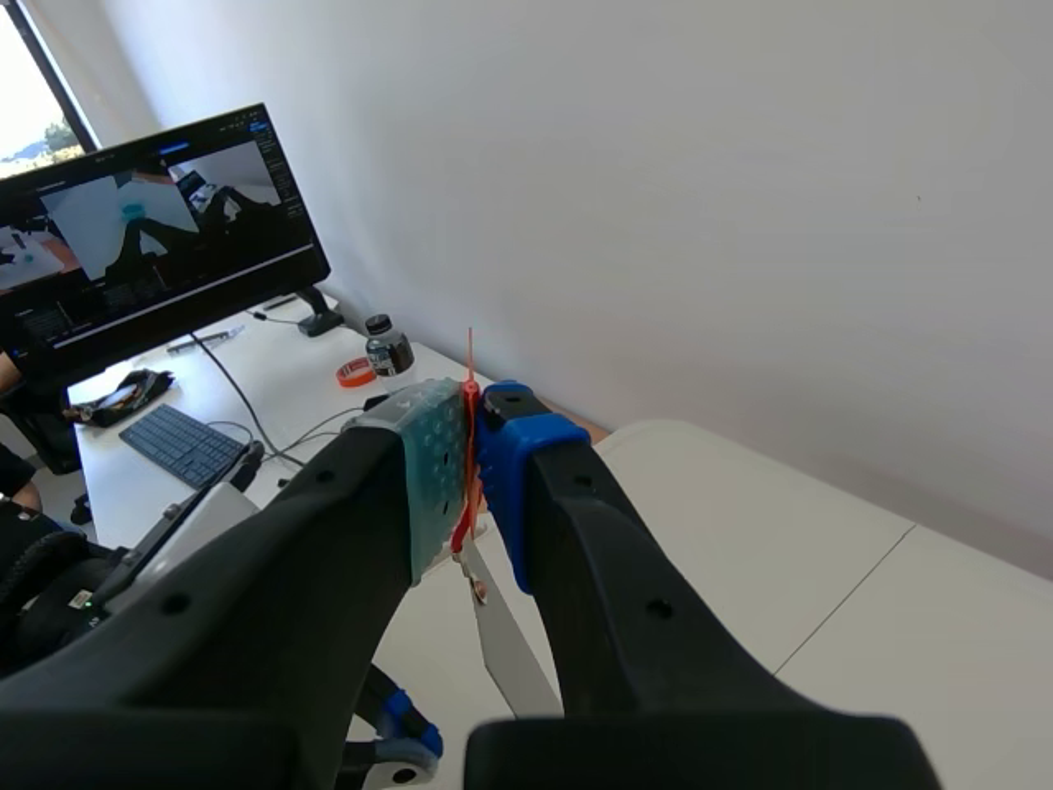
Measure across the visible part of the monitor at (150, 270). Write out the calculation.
Real span ≈ 35.9 cm
Edge pixels: (102, 149), (176, 336)
Span in the image = sqrt((176 - 102)^2 + (336 - 149)^2) = 201 px
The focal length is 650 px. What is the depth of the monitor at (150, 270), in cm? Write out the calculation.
Distance = focal length * real span / span in the image = 650 * 35.9 / 201 = 116.1 cm
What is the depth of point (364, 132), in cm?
119.9
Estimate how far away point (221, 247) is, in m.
1.282
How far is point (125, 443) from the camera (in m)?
1.315
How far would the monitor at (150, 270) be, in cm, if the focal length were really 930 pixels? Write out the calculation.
Distance = focal length * real span / span in the image = 930 * 35.9 / 201 = 166.1 cm
